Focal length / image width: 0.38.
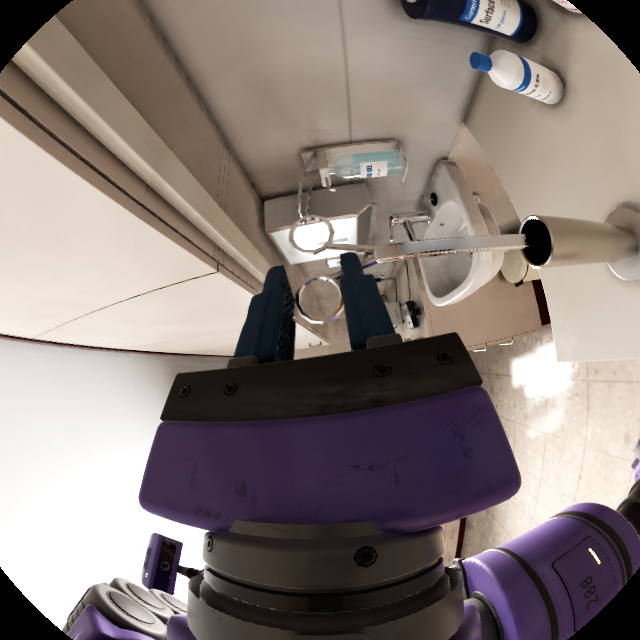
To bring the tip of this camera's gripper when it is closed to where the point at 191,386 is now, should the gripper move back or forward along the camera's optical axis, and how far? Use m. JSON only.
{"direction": "back", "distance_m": 0.082}

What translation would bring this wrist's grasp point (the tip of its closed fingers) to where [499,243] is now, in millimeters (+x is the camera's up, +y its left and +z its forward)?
(31, -138, -9)

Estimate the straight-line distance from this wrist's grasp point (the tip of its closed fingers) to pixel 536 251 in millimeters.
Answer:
209

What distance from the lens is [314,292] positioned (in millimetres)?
1883

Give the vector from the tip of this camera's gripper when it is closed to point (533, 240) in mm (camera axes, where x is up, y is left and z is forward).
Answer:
(39, -178, -13)

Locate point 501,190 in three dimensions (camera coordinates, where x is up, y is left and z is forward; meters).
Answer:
(0.530, -0.743, 0.703)

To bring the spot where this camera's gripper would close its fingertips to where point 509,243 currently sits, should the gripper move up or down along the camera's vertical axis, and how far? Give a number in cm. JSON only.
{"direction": "up", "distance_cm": 3.3}

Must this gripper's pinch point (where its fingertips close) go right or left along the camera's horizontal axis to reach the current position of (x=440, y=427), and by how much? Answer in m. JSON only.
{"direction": "right", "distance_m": 0.029}

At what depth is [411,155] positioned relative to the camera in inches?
22.32

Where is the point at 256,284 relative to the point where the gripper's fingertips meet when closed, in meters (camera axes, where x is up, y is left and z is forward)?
(0.064, 0.159, 0.451)

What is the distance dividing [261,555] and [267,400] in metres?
0.039

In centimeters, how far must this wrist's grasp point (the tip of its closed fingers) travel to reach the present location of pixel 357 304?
5.7

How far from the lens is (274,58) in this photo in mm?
259

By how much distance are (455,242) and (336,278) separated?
9.0 cm

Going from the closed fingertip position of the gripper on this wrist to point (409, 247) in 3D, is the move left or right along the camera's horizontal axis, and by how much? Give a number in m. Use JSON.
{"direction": "right", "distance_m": 0.063}

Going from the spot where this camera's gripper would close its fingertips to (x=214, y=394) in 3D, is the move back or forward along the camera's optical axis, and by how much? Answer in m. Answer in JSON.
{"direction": "back", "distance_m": 0.086}

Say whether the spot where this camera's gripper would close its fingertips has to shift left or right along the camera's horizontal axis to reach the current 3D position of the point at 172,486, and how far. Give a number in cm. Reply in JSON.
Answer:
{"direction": "left", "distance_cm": 3.4}

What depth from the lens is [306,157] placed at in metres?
0.545

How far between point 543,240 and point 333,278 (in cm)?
18.6

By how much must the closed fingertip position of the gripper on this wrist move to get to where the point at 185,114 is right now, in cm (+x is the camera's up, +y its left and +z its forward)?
(33.7, 23.5, 12.3)
